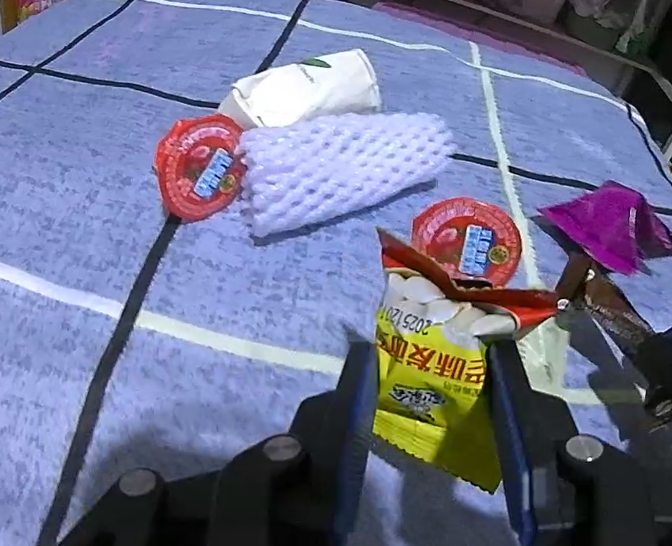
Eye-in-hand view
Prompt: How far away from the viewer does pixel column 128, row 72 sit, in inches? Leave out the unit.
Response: 11.4

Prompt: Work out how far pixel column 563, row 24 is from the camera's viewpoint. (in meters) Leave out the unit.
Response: 0.983

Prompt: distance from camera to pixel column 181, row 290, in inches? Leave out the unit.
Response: 7.3

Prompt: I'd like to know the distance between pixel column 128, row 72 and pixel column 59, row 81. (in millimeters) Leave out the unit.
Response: 50

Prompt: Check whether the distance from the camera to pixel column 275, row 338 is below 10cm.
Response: No

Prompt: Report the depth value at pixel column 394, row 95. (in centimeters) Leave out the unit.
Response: 31.6

